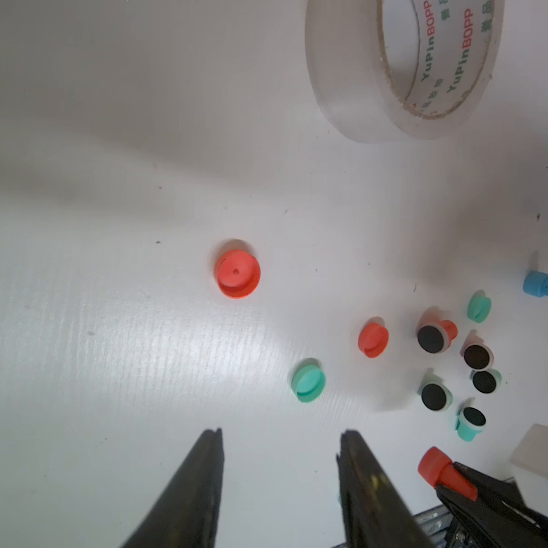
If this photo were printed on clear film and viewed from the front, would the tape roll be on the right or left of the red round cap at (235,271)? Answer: right
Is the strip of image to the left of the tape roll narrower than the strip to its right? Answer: no
